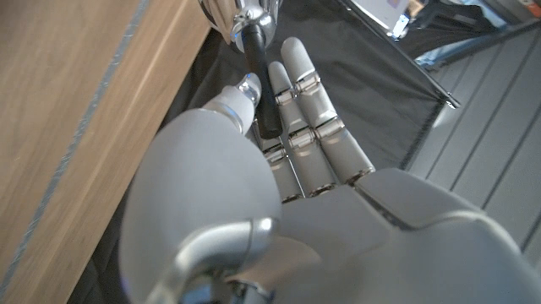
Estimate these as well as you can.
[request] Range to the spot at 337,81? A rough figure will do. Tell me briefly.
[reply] From the lens, the spot at 337,81 is about 62 centimeters away.
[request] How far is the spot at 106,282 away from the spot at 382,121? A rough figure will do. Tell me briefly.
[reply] distance from the spot at 106,282 to the spot at 382,121 is roughly 107 centimeters
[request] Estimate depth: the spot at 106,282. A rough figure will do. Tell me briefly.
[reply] From the lens, the spot at 106,282 is about 66 centimeters away.
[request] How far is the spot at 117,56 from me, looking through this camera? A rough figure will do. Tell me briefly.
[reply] The range from the camera to the spot at 117,56 is 36 centimeters.
